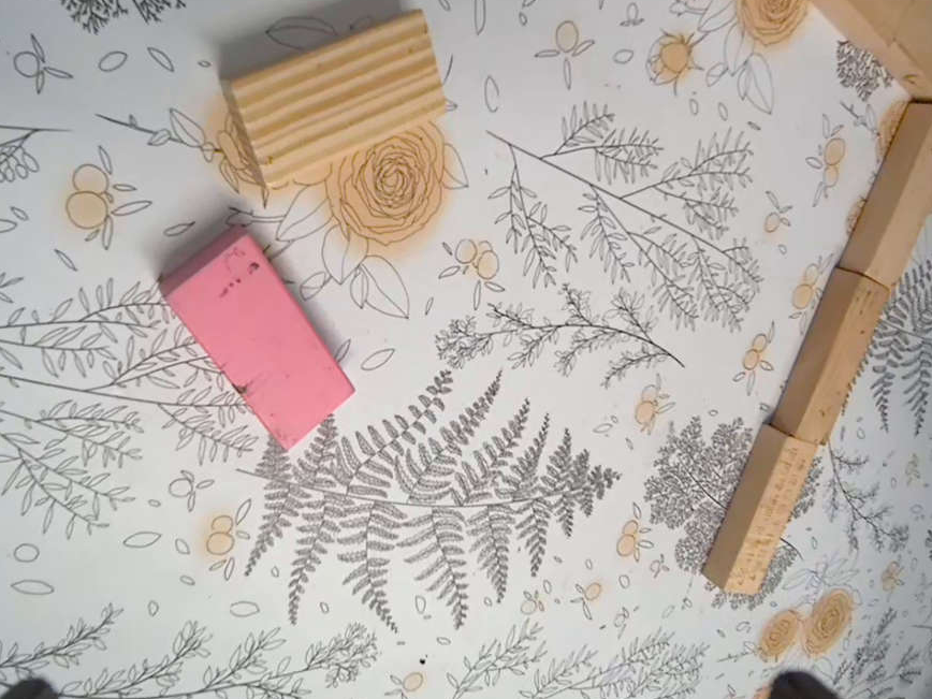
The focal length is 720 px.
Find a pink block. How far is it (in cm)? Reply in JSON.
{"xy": [232, 299], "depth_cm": 20.4}
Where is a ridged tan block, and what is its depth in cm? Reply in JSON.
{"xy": [353, 89], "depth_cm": 20.4}
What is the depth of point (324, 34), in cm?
21.1
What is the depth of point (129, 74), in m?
0.19
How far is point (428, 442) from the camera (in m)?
0.26
